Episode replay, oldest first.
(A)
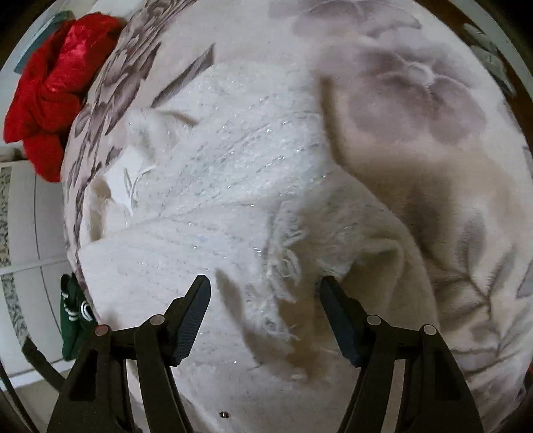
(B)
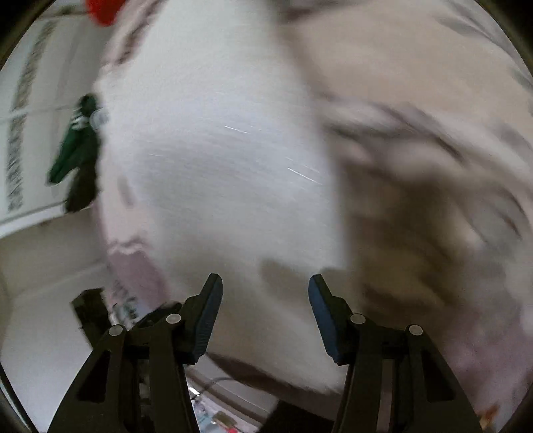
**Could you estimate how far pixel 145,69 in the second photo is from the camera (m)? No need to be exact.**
0.19 meters

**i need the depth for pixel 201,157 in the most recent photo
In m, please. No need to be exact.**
0.18 meters

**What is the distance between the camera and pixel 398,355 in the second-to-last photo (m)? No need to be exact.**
0.06 meters

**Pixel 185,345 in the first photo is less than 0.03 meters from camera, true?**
no

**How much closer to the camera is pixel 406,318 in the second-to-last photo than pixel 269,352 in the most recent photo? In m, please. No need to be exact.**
0.11 meters

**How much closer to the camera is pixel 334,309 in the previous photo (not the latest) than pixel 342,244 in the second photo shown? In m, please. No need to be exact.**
0.05 meters

